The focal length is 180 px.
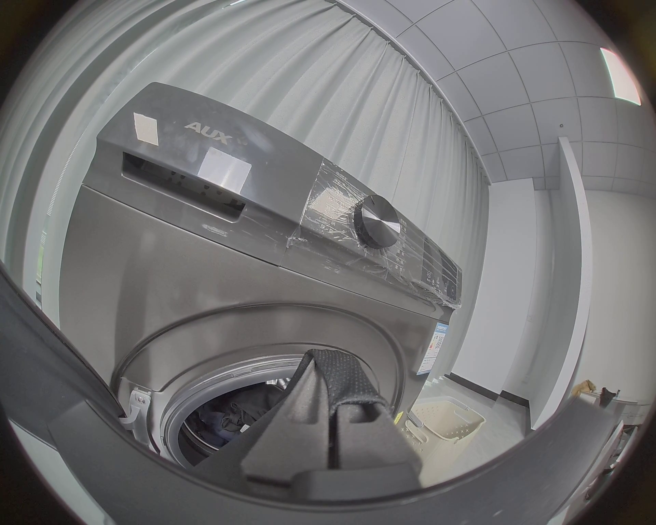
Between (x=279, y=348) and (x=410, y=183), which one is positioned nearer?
(x=279, y=348)

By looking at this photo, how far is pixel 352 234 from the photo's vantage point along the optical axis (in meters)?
0.179

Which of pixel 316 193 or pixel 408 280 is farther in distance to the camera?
pixel 408 280

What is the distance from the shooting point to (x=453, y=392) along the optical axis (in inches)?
55.63

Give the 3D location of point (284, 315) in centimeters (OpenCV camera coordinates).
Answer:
(-4.4, 5.5, 17.1)

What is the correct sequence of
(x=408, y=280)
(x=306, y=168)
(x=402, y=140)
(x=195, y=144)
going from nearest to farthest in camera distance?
(x=195, y=144), (x=306, y=168), (x=408, y=280), (x=402, y=140)

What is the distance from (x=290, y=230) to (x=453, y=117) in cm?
250.2

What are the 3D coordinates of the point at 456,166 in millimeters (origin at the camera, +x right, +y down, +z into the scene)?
(1278, -945, 1392)

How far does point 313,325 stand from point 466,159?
8.071 feet

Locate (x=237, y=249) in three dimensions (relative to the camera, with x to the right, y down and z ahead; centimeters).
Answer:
(-7.4, -1.0, 13.7)

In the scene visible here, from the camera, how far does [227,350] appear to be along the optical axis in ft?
0.485

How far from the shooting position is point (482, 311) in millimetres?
1736

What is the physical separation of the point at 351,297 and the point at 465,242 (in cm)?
192.6

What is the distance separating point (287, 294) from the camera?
16.1cm

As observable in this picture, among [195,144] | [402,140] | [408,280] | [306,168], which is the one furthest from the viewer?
[402,140]

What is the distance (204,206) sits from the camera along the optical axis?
0.401ft

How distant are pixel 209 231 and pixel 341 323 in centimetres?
16.6

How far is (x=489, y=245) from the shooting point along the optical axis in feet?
6.183

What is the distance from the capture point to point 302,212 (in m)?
0.152

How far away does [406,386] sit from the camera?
280 mm

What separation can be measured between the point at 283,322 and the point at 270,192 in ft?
0.405

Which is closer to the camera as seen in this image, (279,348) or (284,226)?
(284,226)

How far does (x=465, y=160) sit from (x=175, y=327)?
8.255ft
